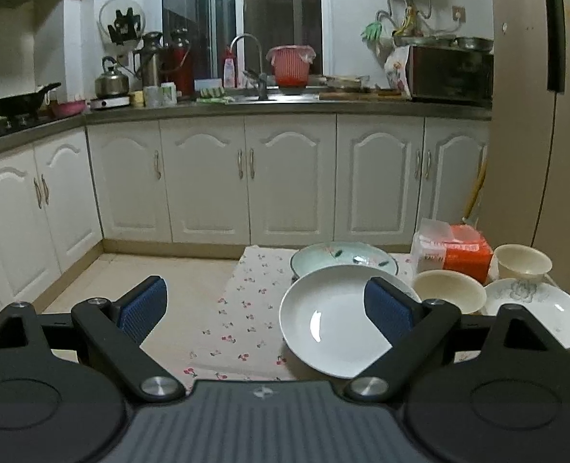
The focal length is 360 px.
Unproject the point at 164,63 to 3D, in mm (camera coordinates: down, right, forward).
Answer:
(-859, -622, 1640)

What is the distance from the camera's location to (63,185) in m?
1.35

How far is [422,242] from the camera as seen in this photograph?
0.47 meters

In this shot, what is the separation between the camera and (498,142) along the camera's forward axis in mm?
966

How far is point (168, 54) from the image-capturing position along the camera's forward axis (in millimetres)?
1617

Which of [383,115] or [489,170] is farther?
[383,115]

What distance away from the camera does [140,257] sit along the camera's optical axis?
1676mm

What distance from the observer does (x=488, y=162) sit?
41.26 inches

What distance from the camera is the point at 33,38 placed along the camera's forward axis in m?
1.44

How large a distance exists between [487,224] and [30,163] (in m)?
1.68

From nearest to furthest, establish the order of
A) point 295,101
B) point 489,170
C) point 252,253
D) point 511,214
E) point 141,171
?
point 252,253 → point 511,214 → point 489,170 → point 295,101 → point 141,171

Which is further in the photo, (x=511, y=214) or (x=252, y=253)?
(x=511, y=214)

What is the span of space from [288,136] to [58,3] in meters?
1.51

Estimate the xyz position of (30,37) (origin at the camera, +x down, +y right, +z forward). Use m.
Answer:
(-1.057, -1.430, 1.412)

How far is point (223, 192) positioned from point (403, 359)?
150.0 centimetres

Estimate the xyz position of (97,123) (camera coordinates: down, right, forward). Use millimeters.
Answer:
(-488, -873, 1455)

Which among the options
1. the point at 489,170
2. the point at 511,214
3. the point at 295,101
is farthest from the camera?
the point at 295,101

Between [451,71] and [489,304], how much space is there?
4.481ft

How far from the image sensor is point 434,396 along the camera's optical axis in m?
0.06

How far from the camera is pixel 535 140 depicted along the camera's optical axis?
2.448 ft

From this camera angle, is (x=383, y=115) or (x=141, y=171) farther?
(x=141, y=171)

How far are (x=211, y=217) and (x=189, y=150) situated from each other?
310 millimetres

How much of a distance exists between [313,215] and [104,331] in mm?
1478
